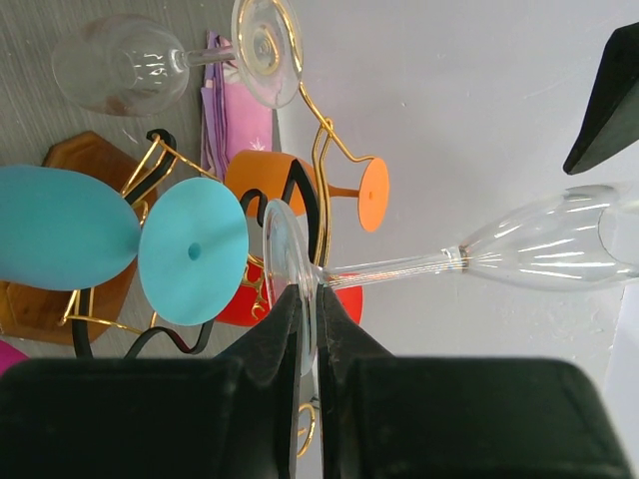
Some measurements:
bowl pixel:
(549,250)
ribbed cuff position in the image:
Not in this picture
